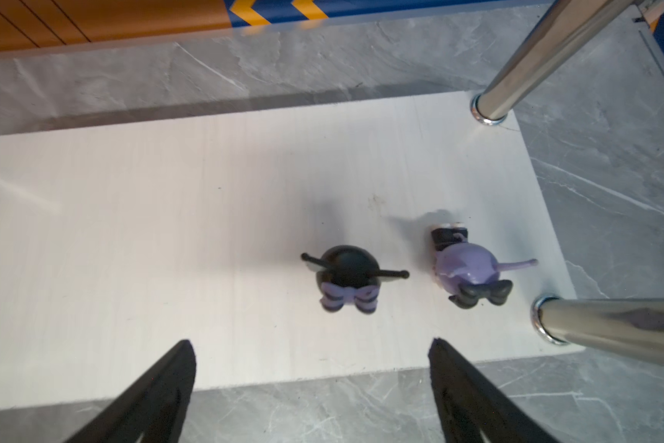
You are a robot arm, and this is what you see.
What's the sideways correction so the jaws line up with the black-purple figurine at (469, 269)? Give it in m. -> My estimate is 0.092 meters to the right.
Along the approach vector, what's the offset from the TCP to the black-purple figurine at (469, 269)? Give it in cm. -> That'd be 5.9 centimeters.
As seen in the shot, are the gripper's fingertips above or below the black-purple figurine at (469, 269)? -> The gripper's fingertips appear below the black-purple figurine at (469, 269) in the shot.
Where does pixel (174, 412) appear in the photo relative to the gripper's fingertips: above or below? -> In the photo, pixel (174, 412) is below the gripper's fingertips.
